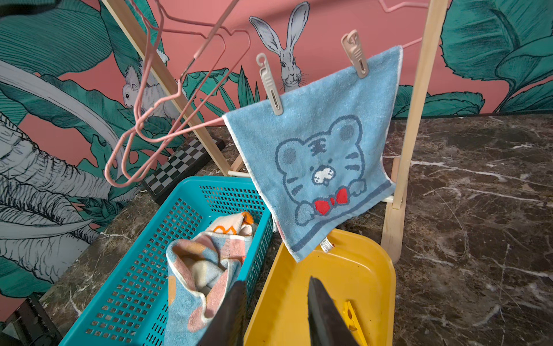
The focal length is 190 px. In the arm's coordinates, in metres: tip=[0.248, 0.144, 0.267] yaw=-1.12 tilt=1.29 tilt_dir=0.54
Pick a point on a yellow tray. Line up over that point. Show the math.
Yellow tray: pixel (356, 273)
Going straight down, the gripper lands: below the image
Offset right in the image ≈ 0.061 m
Offset up in the image ≈ 0.094 m
Image right, in the arm's axes = (cos(yaw), sin(yaw)) = (cos(-1.12), sin(-1.12)) = (0.436, -0.900)
Image up, in the arm's axes = (-sin(yaw), cos(yaw)) = (0.900, 0.436)
Move = offset right × image right + offset up × image up = 0.061 × (0.436, -0.900) + 0.094 × (0.900, 0.436) = (0.111, -0.014) m
Goal = tip + move = (0.248, 0.144) + (0.111, -0.014) = (0.359, 0.130) m
Distance to move = √(0.111² + (-0.014)²) = 0.112 m
Lined up to begin with (within 0.02 m)? 0.112 ≥ 0.02, so no
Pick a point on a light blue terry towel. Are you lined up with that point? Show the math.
Light blue terry towel: pixel (312, 152)
Going straight down, the gripper lands: below the image
Offset right in the image ≈ 0.031 m
Offset up in the image ≈ 0.197 m
Image right, in the arm's axes = (cos(yaw), sin(yaw)) = (cos(-1.12), sin(-1.12)) = (0.436, -0.900)
Image up, in the arm's axes = (-sin(yaw), cos(yaw)) = (0.900, 0.436)
Move = offset right × image right + offset up × image up = 0.031 × (0.436, -0.900) + 0.197 × (0.900, 0.436) = (0.191, 0.058) m
Goal = tip + move = (0.248, 0.144) + (0.191, 0.058) = (0.439, 0.202) m
Distance to move = √(0.191² + 0.058²) = 0.200 m
Lined up (within 0.02 m)? 0.200 ≥ 0.02, so no
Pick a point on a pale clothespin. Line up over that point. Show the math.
Pale clothespin: pixel (350, 40)
Going straight down, the gripper lands: below the image
Offset right in the image ≈ 0.099 m
Offset up in the image ≈ 0.234 m
Image right, in the arm's axes = (cos(yaw), sin(yaw)) = (cos(-1.12), sin(-1.12)) = (0.436, -0.900)
Image up, in the arm's axes = (-sin(yaw), cos(yaw)) = (0.900, 0.436)
Move = offset right × image right + offset up × image up = 0.099 × (0.436, -0.900) + 0.234 × (0.900, 0.436) = (0.254, 0.013) m
Goal = tip + move = (0.248, 0.144) + (0.254, 0.013) = (0.502, 0.157) m
Distance to move = √(0.254² + 0.013²) = 0.254 m
Lined up to begin with (within 0.02 m)? 0.254 ≥ 0.02, so no
